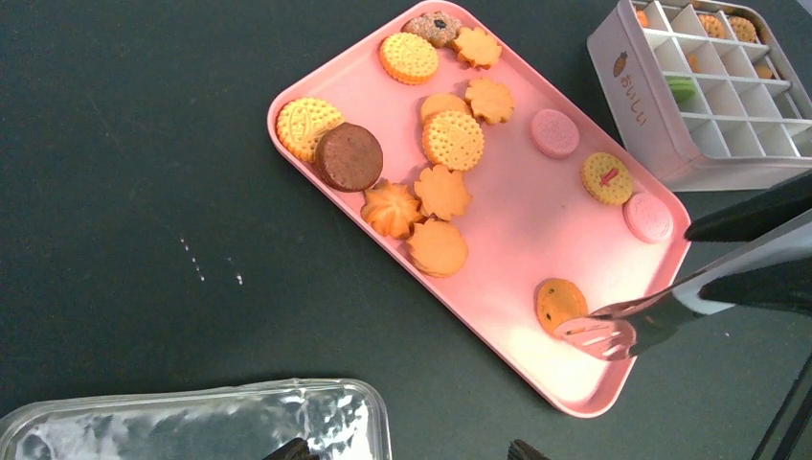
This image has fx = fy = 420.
In pixel coordinates with the origin at the top-left and y increasing downward, which has the larger y value: the orange cookie at [410, 59] or the pale pink cookie at [646, 215]? the pale pink cookie
Would the pale pink cookie at [646, 215] have to move rightward in the image to sit directly above or below the orange cookie at [410, 59]? no
